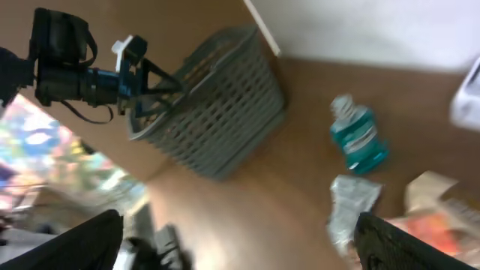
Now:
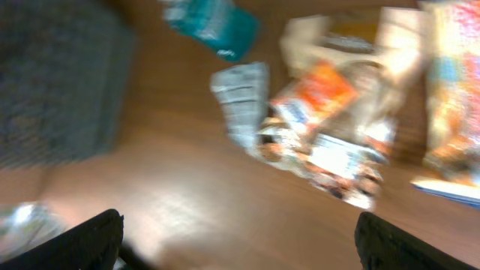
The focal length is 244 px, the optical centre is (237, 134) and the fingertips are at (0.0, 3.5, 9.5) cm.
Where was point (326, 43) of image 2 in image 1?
[450, 204]
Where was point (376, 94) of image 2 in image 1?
out of view
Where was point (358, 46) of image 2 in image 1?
[477, 219]
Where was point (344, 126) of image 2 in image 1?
out of view
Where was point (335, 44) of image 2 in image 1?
[458, 209]
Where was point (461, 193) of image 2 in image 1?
out of view
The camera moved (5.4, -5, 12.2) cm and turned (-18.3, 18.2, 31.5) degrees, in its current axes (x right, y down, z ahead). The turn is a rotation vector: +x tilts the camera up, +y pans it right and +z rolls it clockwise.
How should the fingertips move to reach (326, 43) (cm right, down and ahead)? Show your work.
Match in image 1: (450, 204)
Lens distortion: small
Corrected for the turn = (450, 204) rotated by (18.3, -18.2, -31.5) degrees = (331, 40)
Parallax in x = 331 - 326 = 5 px, too small to triangulate
Depth ≈ 28.7 cm
Right of the camera = (x - centre x) × depth / focal length = (326 - 237) × 28.7 / 244 = 10.5 cm
Down from the camera = (y - centre y) × depth / focal length = (43 - 134) × 28.7 / 244 = -10.7 cm
From the fingertips = (right, down, depth) - fingertips = (10.5, -10.7, 28.7) - (0.0, 3.5, 9.5) = (10.5, -14.2, 19.2) cm
Is that point where the fingertips would close? no
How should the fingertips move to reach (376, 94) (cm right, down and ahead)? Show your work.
Match in image 1: out of view, so can't triangulate
Depth ≈ 26.6 cm
Right of the camera ≈ 15.3 cm
Down from the camera ≈ -4.3 cm
From the fingertips = (right, down, depth) - fingertips = (15.3, -4.3, 26.6) - (0.0, 3.5, 9.5) = (15.3, -7.8, 17.1) cm
Is that point where the fingertips would close? no
